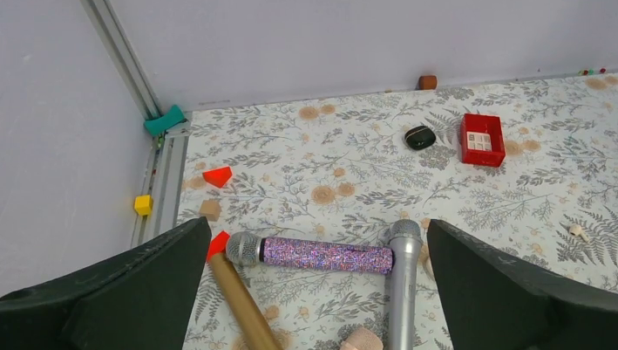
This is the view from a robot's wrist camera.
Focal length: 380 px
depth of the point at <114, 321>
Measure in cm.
Its depth is about 8.4 cm.
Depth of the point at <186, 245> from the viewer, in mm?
Estimated at 127 mm.
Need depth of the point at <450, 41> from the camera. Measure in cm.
About 72.3 cm.
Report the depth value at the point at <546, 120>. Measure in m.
0.711 m from the camera.
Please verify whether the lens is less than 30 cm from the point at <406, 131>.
nope
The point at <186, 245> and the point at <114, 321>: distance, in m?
Close to 0.045 m.
